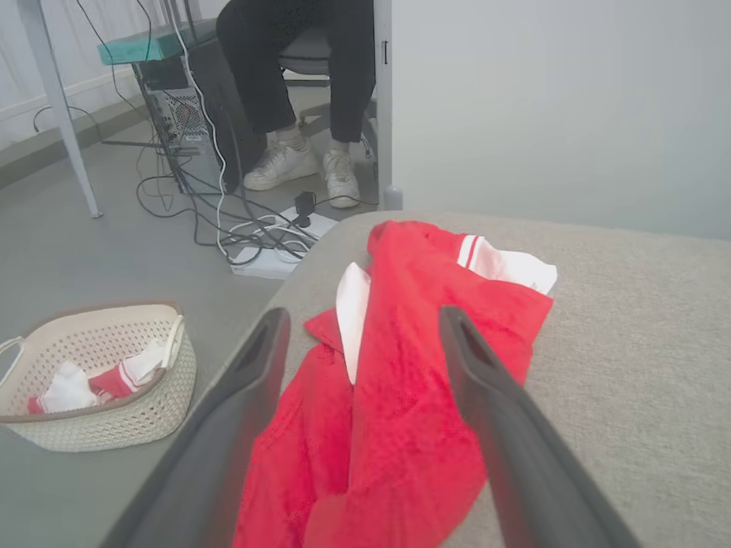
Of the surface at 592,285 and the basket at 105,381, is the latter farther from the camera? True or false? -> true
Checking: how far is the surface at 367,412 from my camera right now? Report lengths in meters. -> 0.198 meters
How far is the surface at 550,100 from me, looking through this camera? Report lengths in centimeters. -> 57.8 centimeters
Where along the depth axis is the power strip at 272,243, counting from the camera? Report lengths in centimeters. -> 110.2 centimeters
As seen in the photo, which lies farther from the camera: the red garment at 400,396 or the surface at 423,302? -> the surface at 423,302
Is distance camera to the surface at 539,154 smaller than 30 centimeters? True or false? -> false
